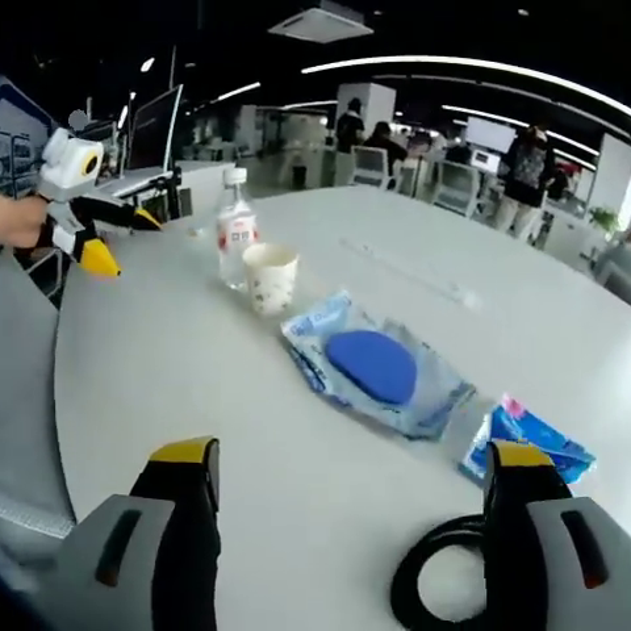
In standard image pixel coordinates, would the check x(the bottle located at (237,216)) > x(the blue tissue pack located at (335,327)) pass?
No.

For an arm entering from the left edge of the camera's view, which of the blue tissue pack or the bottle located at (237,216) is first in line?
The bottle.

